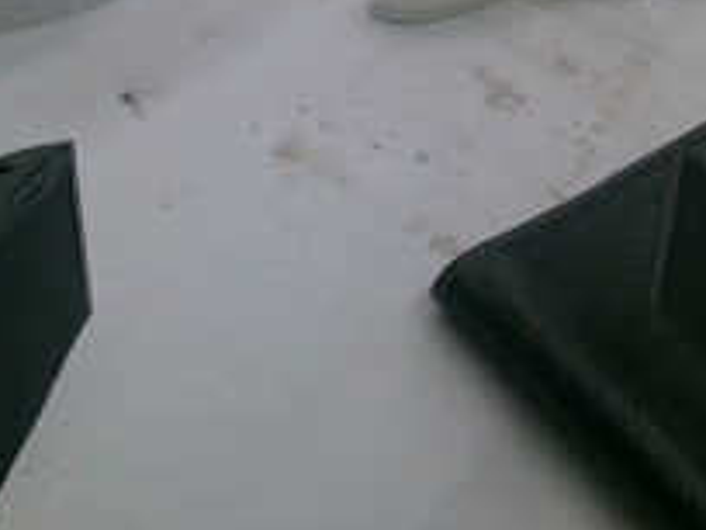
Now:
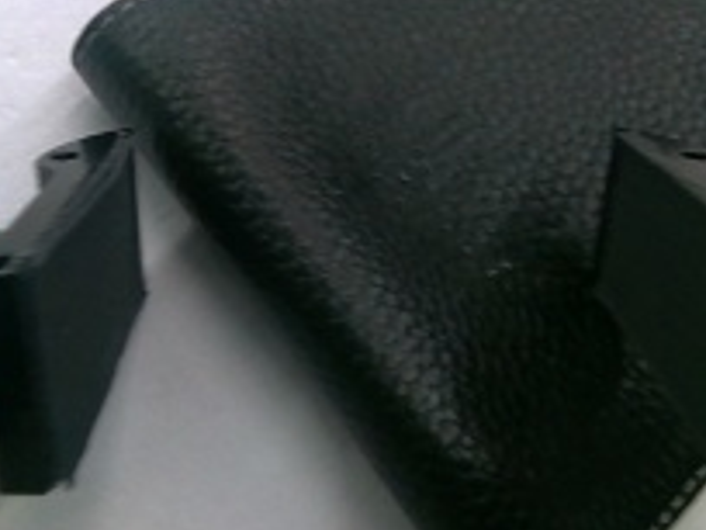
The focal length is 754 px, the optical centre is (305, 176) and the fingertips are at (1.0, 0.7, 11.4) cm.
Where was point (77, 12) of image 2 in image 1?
[416, 260]
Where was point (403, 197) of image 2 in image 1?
[659, 373]
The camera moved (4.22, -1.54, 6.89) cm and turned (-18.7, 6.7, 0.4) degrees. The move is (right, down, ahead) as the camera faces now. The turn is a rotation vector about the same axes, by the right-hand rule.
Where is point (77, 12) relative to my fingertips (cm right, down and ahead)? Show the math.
Match in image 1: (416, 260)
Lens distortion: small
Without the rotation = (416, 260) rotated by (18.7, -6.7, -0.4) degrees = (327, 11)
Disparity in x = 327 - 77 = 250 px
Pixels from centre = 327 - 305 = 22 px
Depth = (focal length * move right - pixels from centre * move ahead) / disparity = (754 * 4.22 - 22 * 6.89) / 250 = (3181.88 - 151.58) / 250 = 3030.3 / 250 = 12.1 cm
Right of the camera = (x - centre x) * depth / focal length = (77 - 305) * 12.1 / 754 = -3.7 cm
Down from the camera = (y - centre y) * depth / focal length = (12 - 176) * 12.1 / 754 = -2.6 cm
Offset = (right, down, depth) - fingertips = (-3.7, -2.6, 12.1) - (1.0, 0.7, 11.4) = (-4.7, -3.3, 0.7) cm
Is that point where the fingertips would close? no
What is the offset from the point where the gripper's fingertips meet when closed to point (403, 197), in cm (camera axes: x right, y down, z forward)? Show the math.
Match in image 1: (659, 373)
Lens distortion: small
Without the rotation = (659, 373) rotated by (18.7, -6.7, -0.4) degrees = (548, 117)
Disparity in x = 548 - 403 = 145 px
Pixels from centre = 548 - 305 = 243 px
Depth = (focal length * move right - pixels from centre * move ahead) / disparity = (754 * 4.22 - 243 * 6.89) / 145 = (3181.88 - 1674.27) / 145 = 1507.61 / 145 = 10.4 cm
Right of the camera = (x - centre x) * depth / focal length = (403 - 305) * 10.4 / 754 = 1.4 cm
Down from the camera = (y - centre y) * depth / focal length = (197 - 176) * 10.4 / 754 = 0.3 cm
Offset = (right, down, depth) - fingertips = (1.4, 0.3, 10.4) - (1.0, 0.7, 11.4) = (0.4, -0.4, -1.0) cm
Is that point where the fingertips would close? yes
